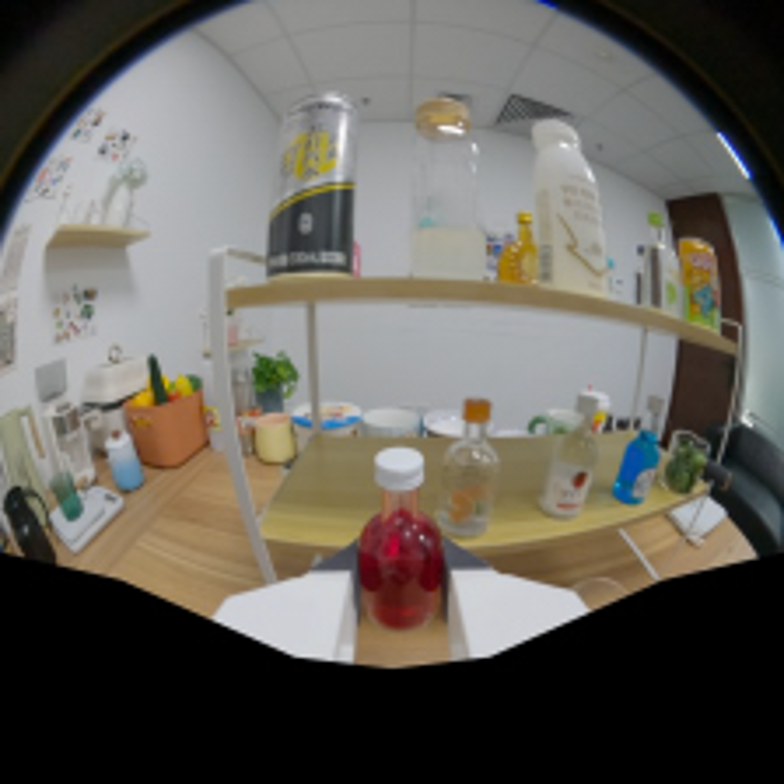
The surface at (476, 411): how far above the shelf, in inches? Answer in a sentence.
Its height is 3.6 inches.
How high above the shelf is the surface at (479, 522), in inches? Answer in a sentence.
Its height is 0.7 inches.
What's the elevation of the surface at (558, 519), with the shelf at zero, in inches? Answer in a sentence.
Its height is 0.0 inches.
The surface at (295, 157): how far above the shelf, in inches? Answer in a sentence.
Its height is 9.9 inches.
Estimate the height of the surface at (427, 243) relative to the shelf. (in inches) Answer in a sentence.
Its height is 7.6 inches.
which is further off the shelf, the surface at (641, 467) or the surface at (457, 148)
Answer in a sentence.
The surface at (457, 148) is higher.
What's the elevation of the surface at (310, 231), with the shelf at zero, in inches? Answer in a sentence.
It's 7.8 inches up.
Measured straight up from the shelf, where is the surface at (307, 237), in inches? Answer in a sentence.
It's 7.7 inches up.
